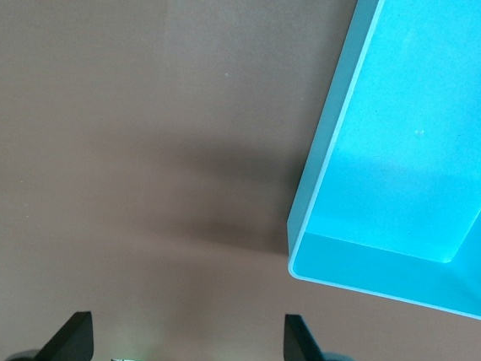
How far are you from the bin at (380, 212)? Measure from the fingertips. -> 32.8 centimetres.
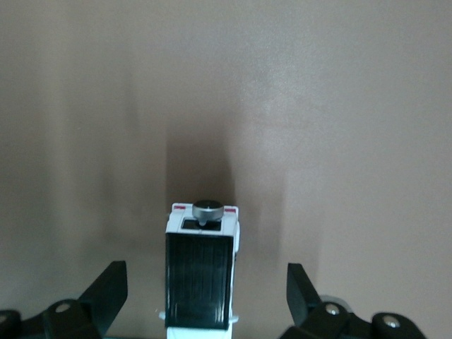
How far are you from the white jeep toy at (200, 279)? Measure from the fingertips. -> 1.2 centimetres.
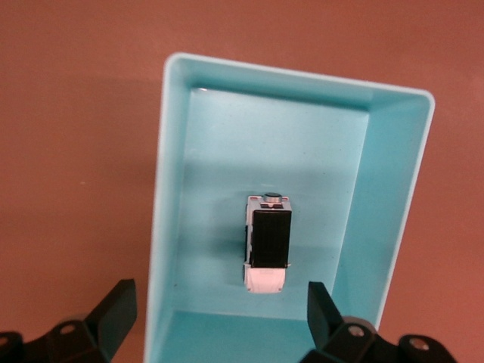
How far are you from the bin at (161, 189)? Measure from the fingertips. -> 13.3 centimetres.
